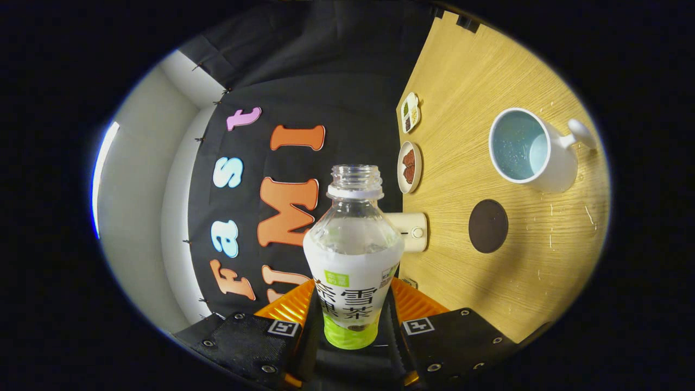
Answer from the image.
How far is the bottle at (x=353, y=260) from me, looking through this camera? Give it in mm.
82
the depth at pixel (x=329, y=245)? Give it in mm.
87
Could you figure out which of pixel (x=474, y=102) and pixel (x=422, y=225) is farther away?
pixel (x=422, y=225)
